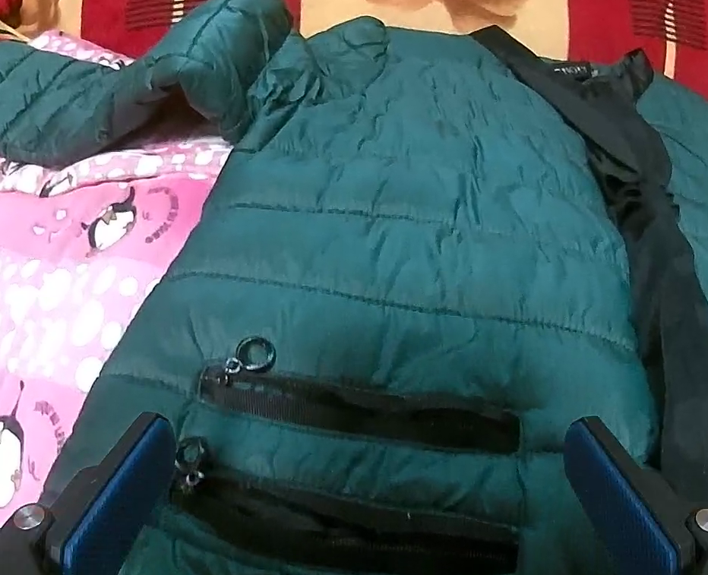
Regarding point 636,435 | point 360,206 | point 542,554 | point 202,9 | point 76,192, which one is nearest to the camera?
point 542,554

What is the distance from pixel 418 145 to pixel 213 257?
126 millimetres

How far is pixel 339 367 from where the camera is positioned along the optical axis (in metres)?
0.16

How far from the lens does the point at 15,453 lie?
157 mm

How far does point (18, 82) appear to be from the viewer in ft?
1.03

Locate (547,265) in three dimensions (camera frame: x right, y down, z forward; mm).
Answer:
(84, -10, 192)

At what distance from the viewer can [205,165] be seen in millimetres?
272

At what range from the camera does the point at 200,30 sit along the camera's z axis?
0.747 feet

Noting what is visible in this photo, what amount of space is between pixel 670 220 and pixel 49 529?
0.29 metres

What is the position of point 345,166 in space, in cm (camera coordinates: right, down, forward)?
(-0.5, -6.1, 23.1)

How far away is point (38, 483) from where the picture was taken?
0.15m

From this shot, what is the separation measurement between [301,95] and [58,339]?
19.4 centimetres

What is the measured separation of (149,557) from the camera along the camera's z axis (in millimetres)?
119

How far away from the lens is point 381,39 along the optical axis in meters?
0.35

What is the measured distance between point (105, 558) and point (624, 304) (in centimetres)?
20.6

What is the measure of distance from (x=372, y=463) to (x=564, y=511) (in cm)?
6.3

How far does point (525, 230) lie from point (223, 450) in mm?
160

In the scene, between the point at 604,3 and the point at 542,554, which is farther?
the point at 604,3

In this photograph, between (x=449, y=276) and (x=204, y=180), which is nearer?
(x=449, y=276)

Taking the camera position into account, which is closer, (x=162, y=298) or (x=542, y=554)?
(x=542, y=554)

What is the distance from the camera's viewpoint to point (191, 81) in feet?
0.71

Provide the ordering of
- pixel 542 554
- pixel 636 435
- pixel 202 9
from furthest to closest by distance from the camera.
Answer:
pixel 202 9
pixel 636 435
pixel 542 554

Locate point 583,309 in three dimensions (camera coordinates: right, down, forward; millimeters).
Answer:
(95, 9, 177)
